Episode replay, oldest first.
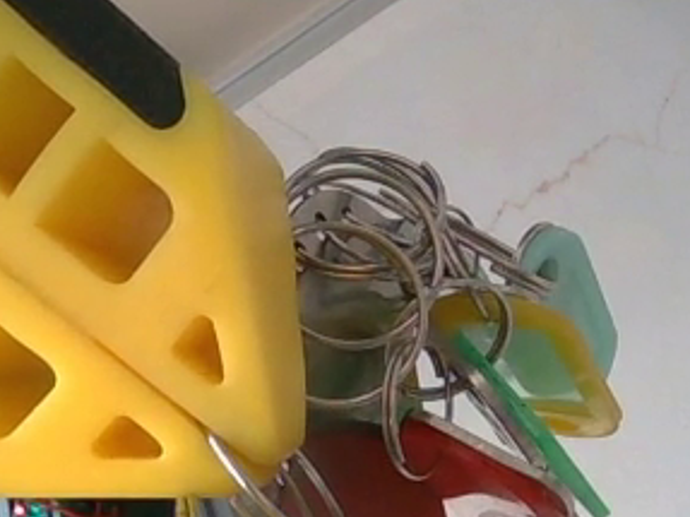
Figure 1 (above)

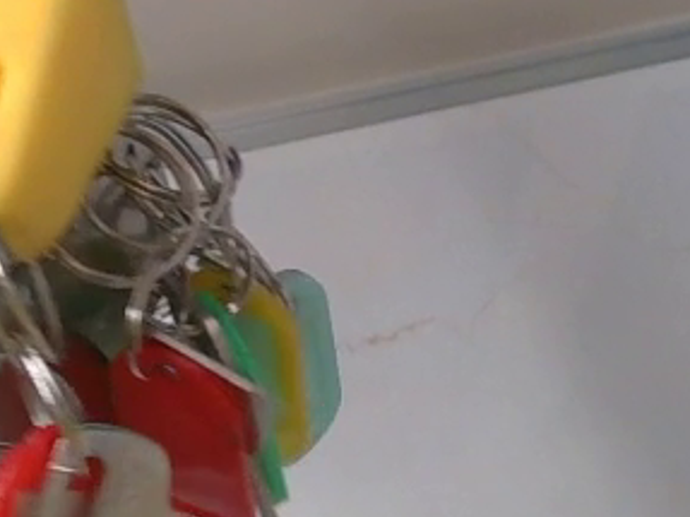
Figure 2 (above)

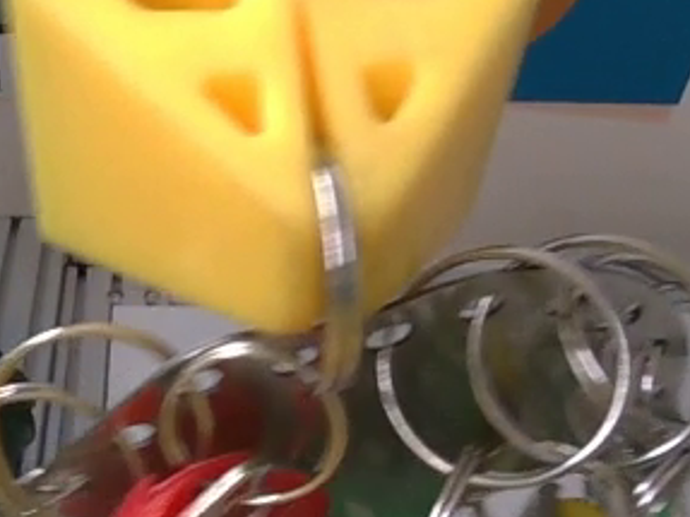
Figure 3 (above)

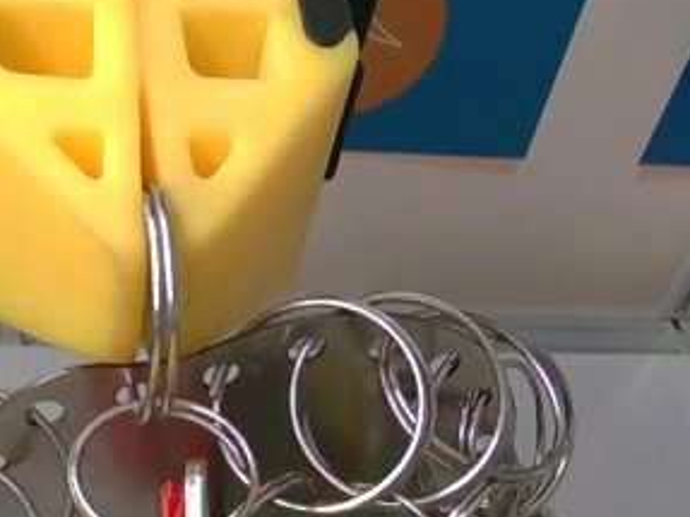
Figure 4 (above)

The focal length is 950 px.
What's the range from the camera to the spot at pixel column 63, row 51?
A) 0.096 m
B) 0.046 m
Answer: A
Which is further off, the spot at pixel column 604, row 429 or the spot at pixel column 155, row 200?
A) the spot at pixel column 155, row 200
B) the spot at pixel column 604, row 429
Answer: B
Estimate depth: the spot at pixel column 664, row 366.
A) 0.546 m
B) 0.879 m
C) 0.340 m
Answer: B
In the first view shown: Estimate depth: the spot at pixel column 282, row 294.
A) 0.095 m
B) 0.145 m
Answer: A
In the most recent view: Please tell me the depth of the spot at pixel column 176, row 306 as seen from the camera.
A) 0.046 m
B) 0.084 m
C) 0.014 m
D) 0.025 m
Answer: B
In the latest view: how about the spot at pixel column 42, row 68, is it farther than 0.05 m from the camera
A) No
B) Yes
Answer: B
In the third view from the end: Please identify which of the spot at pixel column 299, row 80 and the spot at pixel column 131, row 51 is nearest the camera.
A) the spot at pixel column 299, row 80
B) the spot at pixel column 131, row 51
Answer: B
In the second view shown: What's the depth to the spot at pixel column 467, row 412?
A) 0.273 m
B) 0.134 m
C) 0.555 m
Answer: C
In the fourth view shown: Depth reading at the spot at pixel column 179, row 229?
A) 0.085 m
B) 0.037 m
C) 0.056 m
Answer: A
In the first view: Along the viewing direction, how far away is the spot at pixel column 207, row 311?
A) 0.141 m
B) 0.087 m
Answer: B
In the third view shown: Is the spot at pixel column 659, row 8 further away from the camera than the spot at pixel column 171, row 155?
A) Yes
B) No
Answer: A
